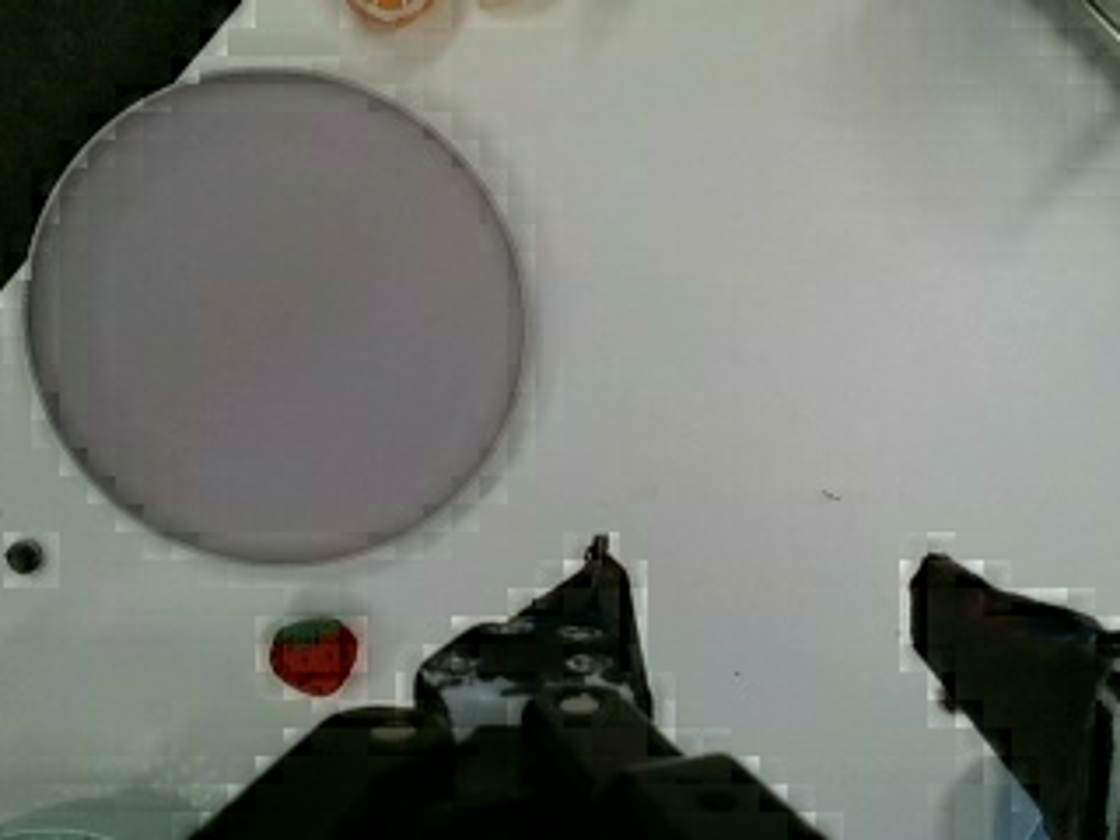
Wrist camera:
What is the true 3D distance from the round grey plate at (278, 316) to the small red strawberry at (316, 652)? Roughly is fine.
Approx. 0.16 m.
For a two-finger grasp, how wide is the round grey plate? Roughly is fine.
Approx. 0.22 m.
